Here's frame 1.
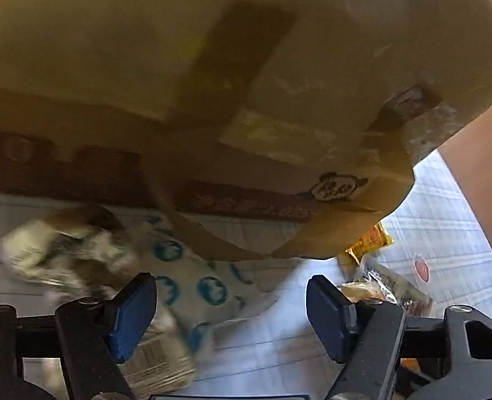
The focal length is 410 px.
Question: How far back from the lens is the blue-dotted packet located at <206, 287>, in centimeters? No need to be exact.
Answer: 21 cm.

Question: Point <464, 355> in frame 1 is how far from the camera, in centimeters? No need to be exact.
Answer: 7 cm.

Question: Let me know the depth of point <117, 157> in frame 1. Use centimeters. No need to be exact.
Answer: 19 cm.

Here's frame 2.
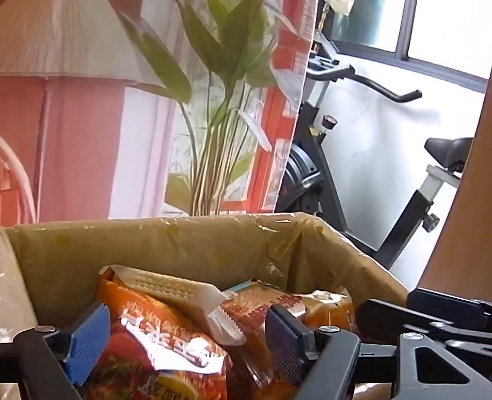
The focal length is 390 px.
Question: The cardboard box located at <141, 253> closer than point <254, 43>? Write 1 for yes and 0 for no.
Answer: 1

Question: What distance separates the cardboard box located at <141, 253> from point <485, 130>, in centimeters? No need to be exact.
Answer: 59 cm.

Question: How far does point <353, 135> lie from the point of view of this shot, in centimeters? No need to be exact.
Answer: 157 cm.

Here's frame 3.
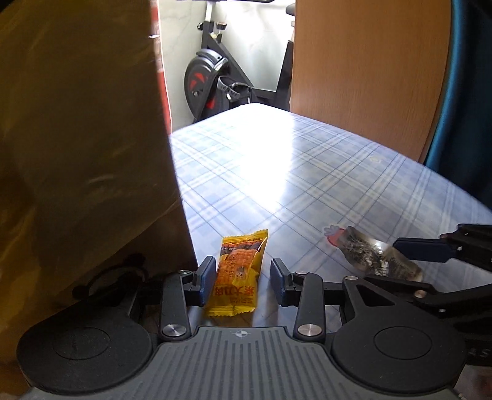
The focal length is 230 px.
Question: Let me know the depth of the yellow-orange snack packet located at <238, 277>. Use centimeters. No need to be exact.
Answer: 14 cm.

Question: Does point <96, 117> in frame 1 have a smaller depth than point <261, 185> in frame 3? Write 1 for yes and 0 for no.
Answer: 1

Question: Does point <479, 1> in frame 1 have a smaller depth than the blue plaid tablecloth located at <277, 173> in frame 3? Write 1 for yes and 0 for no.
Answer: 1

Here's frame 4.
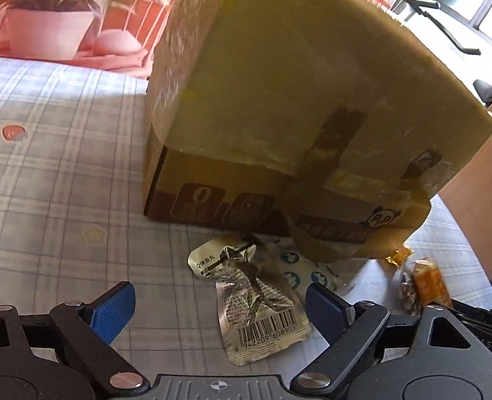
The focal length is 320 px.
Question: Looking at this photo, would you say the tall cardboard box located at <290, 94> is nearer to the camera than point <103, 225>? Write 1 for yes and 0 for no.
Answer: 1

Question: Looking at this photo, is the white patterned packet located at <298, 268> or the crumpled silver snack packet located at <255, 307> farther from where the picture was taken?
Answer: The white patterned packet.

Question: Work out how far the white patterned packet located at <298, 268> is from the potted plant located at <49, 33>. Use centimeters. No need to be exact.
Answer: 47 cm.

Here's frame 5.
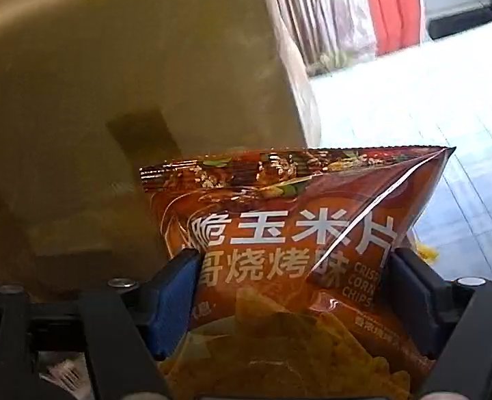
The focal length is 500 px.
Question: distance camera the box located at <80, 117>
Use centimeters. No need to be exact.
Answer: 23 cm.

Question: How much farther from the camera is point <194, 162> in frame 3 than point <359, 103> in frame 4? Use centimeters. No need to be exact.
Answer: 9 cm.

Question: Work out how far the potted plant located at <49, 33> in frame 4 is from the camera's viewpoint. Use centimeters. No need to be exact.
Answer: 36 cm.

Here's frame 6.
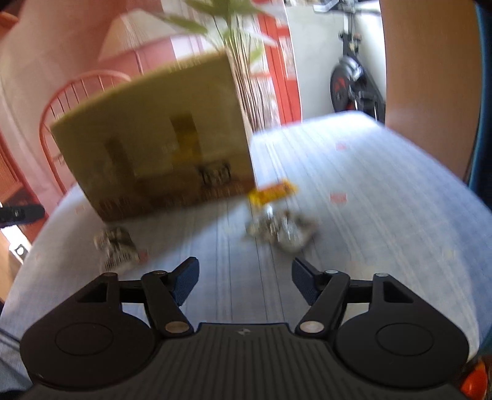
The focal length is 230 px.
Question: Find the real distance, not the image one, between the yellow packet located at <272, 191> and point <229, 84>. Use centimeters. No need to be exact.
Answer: 16 cm.

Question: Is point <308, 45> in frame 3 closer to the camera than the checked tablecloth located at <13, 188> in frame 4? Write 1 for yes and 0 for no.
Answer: 0

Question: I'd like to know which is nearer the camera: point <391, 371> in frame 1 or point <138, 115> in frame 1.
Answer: Point <391, 371> in frame 1.

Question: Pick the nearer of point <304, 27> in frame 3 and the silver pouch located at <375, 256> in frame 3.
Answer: The silver pouch located at <375, 256> in frame 3.

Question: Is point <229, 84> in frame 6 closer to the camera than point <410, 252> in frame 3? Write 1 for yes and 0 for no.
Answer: 0

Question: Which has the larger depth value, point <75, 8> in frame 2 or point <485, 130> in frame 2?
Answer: Point <485, 130> in frame 2.

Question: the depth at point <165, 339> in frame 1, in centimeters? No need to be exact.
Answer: 18 cm.

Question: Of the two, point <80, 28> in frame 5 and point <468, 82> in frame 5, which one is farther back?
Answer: Point <468, 82> in frame 5.

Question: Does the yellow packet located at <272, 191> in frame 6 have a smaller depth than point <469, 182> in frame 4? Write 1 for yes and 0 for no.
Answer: 1

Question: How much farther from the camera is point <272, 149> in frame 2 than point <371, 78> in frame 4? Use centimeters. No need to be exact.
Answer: 55 cm.

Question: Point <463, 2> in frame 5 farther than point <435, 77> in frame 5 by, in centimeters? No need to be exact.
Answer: 108 cm.

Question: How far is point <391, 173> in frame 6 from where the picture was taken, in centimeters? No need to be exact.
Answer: 32 cm.

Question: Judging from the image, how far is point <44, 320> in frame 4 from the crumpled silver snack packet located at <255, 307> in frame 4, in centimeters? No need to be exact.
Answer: 18 cm.

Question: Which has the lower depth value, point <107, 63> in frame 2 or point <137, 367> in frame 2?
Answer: Point <137, 367> in frame 2.

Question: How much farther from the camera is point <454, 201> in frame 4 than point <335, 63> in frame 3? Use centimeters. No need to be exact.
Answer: 29 cm.

